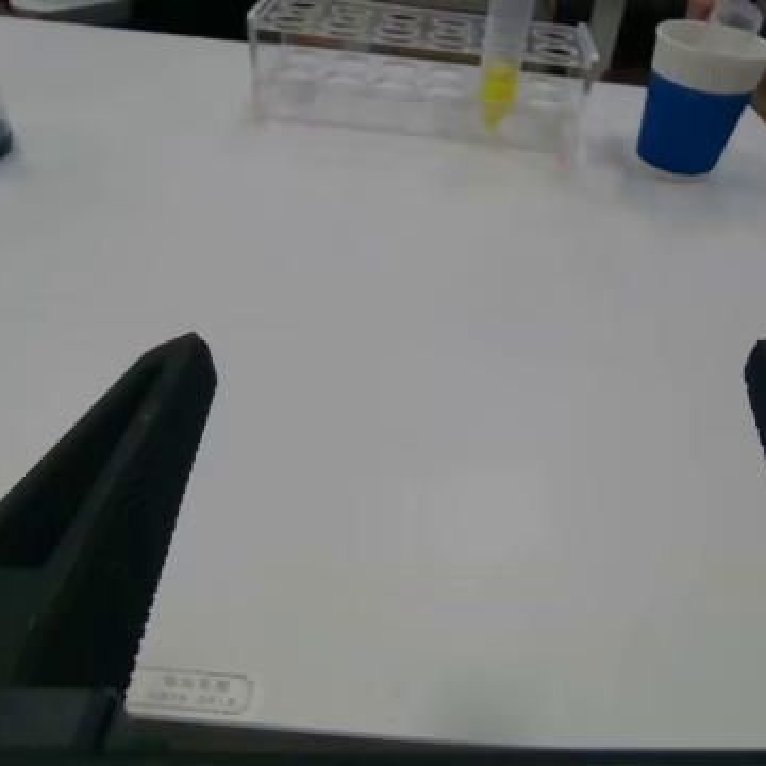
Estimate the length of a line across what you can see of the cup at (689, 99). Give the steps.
Actual span ≈ 6.2 cm
Endpoints: (648, 92), (743, 108)
Span in the image = sqrt((743 - 648)^2 + (108 - 92)^2) = 96 px
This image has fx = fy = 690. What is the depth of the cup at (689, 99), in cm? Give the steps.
Distance = focal length * actual span / span in the image = 690 * 6.2 / 96 = 44.6 cm
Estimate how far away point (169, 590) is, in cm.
23.5
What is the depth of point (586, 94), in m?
0.49
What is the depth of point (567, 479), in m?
0.29
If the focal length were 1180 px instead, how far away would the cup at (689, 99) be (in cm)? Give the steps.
Distance = focal length * actual span / span in the image = 1180 * 6.2 / 96 = 76.2 cm
